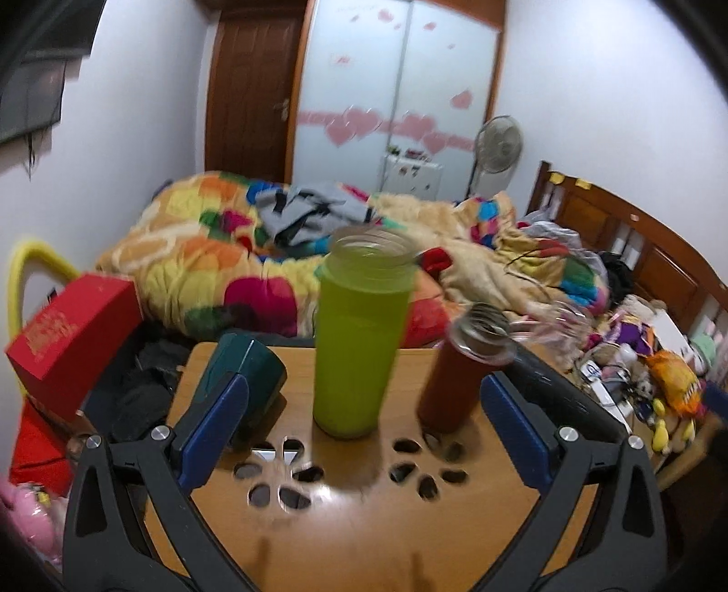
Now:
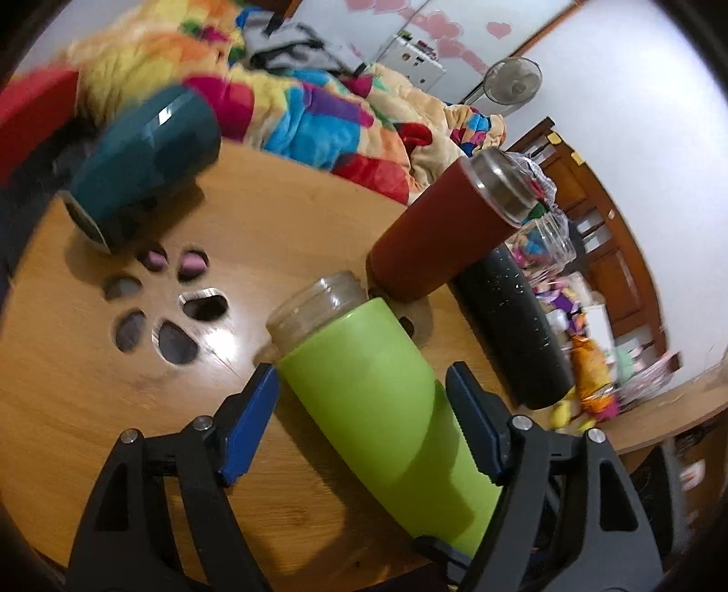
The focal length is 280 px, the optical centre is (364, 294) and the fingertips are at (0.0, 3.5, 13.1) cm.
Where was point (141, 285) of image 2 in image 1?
[261, 468]
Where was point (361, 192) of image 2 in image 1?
[402, 354]
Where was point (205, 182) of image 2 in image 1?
[284, 389]
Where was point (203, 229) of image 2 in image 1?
[293, 423]
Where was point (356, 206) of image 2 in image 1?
[398, 370]
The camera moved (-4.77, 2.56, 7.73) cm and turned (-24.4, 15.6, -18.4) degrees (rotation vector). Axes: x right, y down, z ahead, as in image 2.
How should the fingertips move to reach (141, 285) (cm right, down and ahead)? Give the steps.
Match in image 1: (261, 468)
Lens distortion: too large to triangulate
Depth by eye ≈ 11.9 cm
Right of the camera ≈ -12.4 cm
Down from the camera ≈ -0.5 cm
From the fingertips = (right, down, depth) - fingertips = (-12.4, -0.5, 11.9) - (0.0, 3.5, 13.1) = (-12.4, -4.0, -1.2) cm
Is that point where the fingertips would close? no
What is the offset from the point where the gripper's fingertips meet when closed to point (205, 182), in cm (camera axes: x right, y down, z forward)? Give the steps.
Match in image 1: (284, 389)
Lens distortion: too large to triangulate
Depth by eye ≈ 17.2 cm
Right of the camera ≈ -11.8 cm
Down from the camera ≈ -8.3 cm
From the fingertips = (right, down, depth) - fingertips = (-11.8, -8.3, 17.2) - (0.0, 3.5, 13.1) = (-11.8, -11.8, 4.1) cm
Is that point where the fingertips would close? no
